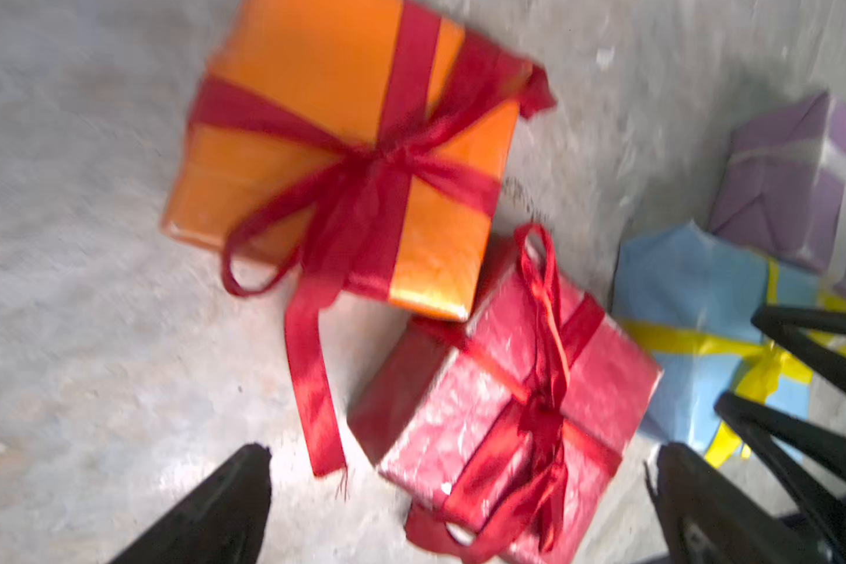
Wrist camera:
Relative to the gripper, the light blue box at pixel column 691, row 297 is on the right.
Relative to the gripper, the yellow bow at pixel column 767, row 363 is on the right.
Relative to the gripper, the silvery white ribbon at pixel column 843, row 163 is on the right.
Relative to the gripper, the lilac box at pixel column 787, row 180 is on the right.
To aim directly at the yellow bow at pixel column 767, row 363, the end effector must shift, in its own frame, down.
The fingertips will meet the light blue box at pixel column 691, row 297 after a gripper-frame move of 6.0 inches right, 2.5 inches down and 6.0 inches forward.
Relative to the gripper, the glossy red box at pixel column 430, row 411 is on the left.
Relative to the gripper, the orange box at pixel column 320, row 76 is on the left.
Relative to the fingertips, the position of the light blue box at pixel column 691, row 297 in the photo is higher.
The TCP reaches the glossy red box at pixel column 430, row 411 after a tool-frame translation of 0.6 inches left, 2.8 inches down and 2.9 inches forward.
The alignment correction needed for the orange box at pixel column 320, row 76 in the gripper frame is 2.4 inches left and 2.7 inches up.
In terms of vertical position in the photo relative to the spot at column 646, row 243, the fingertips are further down.
